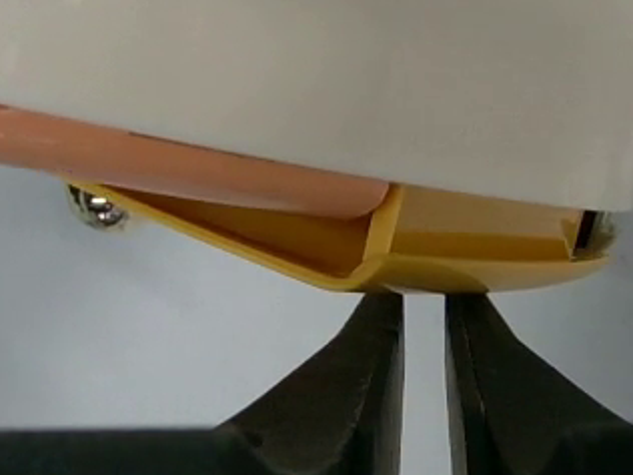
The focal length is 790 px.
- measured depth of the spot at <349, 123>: 0.090 metres.
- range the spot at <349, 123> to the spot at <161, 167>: 0.021 metres.
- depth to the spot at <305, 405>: 0.088 metres.
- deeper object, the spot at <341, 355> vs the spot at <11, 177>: The spot at <11, 177>.
